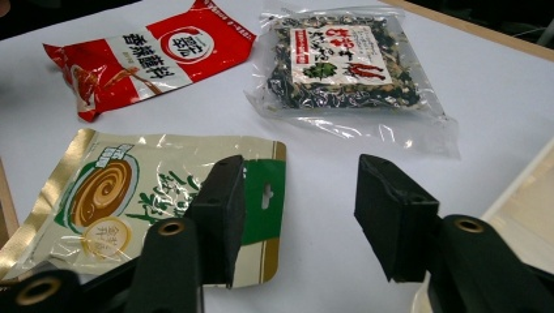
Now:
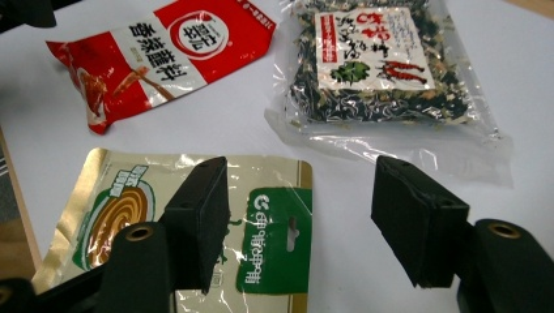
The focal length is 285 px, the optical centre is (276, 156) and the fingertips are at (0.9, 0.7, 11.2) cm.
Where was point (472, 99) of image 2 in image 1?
[422, 91]
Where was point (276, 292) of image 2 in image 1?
[251, 242]
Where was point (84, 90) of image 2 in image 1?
[76, 84]
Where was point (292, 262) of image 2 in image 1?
[266, 217]
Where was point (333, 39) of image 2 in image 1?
[306, 47]
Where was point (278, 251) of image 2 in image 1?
[255, 208]
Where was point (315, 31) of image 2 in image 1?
[290, 41]
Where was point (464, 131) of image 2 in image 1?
[417, 114]
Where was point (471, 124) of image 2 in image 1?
[423, 110]
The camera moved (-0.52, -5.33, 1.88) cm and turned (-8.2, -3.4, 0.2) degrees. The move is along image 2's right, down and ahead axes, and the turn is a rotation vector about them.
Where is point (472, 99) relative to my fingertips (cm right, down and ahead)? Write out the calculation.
In image 1: (422, 91)
Lens distortion: small
Without the rotation = (422, 91) rotated by (8.2, 3.4, -0.2) degrees = (451, 43)
Shift in y = 43 − 99 = -56 px
Pixels from centre = 43 − 156 = -113 px
Depth = (focal length × move down − pixels from centre × move ahead) / shift = (285 × (-5.33) − (-113) × 1.88) / (-56) = (-1519.05 − (-212.44)) / (-56) = -1306.61 / (-56) = 23.3 cm
Right of the camera = (x − centre x) × depth / focal length = (472 − 276) × 23.3 / 285 = 16.0 cm
Down from the camera = (y − centre y) × depth / focal length = (99 − 156) × 23.3 / 285 = -4.7 cm
From the fingertips = (right, down, depth) − fingertips = (16.0, -4.7, 23.3) − (0.9, 0.7, 11.2) = (15.1, -5.4, 12.1) cm
Would the fingertips close on that exact spot? no
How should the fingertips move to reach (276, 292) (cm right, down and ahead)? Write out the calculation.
In image 1: (251, 242)
Lens distortion: small
Without the rotation = (251, 242) rotated by (8.2, 3.4, -0.2) degrees = (269, 199)
Shift in y = 199 − 292 = -93 px
Pixels from centre = 199 − 156 = 43 px
Depth = (focal length × move down − pixels from centre × move ahead) / shift = (285 × (-5.33) − 43 × 1.88) / (-93) = (-1519.05 − 80.84) / (-93) = -1599.89 / (-93) = 17.2 cm
Right of the camera = (x − centre x) × depth / focal length = (276 − 276) × 17.2 / 285 = 0.0 cm
Down from the camera = (y − centre y) × depth / focal length = (292 − 156) × 17.2 / 285 = 8.2 cm
From the fingertips = (right, down, depth) − fingertips = (0.0, 8.2, 17.2) − (0.9, 0.7, 11.2) = (-0.9, 7.5, 6.0) cm
Would the fingertips close on that exact spot? no
